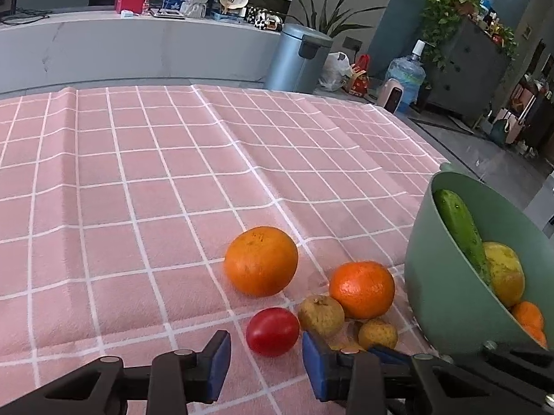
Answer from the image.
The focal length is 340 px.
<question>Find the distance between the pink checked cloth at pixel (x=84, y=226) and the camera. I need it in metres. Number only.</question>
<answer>0.208</answer>
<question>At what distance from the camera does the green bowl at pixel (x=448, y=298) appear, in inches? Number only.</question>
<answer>7.3</answer>
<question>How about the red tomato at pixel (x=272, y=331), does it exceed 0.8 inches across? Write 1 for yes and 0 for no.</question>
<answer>1</answer>
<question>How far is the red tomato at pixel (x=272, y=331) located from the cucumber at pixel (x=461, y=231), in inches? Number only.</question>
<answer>6.5</answer>
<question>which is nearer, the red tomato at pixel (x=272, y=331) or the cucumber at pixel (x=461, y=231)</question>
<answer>red tomato</answer>
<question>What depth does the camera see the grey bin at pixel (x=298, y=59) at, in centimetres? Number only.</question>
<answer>132.9</answer>
